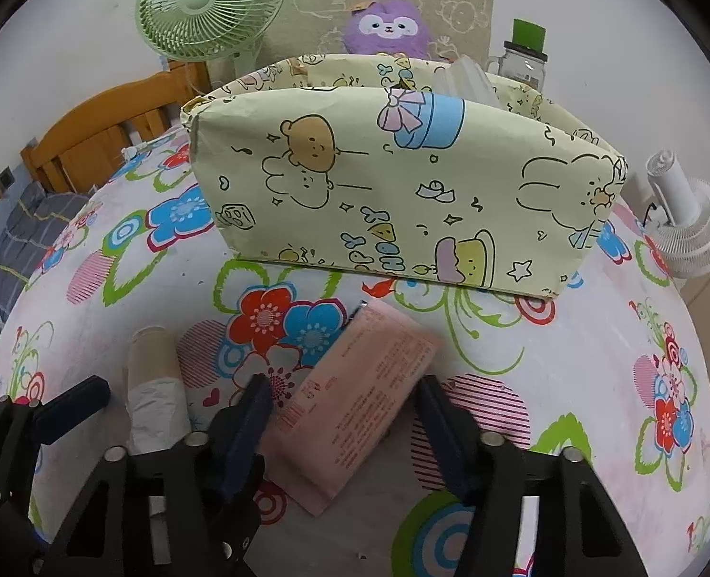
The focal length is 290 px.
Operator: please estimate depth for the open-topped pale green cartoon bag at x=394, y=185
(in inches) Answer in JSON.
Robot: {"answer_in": 4.2}
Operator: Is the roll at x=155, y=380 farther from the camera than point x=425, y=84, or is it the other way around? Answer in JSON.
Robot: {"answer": "point x=425, y=84"}
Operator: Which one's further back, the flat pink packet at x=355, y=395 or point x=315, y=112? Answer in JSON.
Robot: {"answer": "flat pink packet at x=355, y=395"}
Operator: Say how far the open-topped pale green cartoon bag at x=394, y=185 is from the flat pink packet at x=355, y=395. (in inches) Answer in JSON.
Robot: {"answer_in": 3.2}
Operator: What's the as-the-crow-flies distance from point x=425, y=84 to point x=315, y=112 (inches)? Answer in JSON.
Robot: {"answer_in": 6.1}
